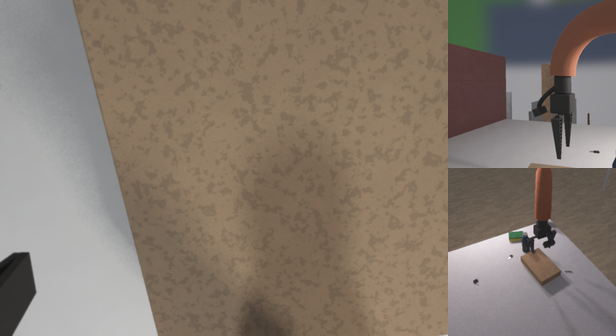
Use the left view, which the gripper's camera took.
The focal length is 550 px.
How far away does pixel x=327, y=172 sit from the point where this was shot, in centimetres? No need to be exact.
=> 20 cm
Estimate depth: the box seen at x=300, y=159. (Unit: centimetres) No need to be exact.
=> 20 cm
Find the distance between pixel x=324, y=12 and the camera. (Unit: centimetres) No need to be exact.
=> 18 cm
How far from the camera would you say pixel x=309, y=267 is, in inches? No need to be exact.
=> 8 in
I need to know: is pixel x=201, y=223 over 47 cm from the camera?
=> no
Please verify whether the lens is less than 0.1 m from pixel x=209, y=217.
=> no
